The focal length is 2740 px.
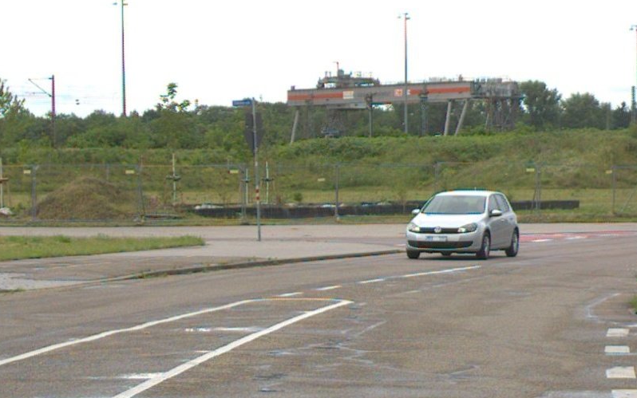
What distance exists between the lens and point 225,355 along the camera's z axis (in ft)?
83.7

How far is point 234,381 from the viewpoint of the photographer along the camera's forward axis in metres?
22.6

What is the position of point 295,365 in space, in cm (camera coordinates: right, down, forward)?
(-21, 150, 2470)

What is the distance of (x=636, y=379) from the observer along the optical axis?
76.7 feet

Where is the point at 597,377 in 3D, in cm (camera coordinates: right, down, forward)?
(243, 154, 2379)

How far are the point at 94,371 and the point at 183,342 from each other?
3541 mm

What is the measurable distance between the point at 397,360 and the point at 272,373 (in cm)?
205

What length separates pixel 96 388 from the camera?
21.8 metres

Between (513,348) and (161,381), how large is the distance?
558 centimetres

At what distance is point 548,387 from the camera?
73.2 feet

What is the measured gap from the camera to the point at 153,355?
2563cm

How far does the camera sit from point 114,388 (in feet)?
71.5

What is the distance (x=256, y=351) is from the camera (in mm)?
25926

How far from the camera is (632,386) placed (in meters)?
22.4

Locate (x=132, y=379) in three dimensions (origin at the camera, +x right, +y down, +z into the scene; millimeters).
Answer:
(-1546, 1485, 22688)
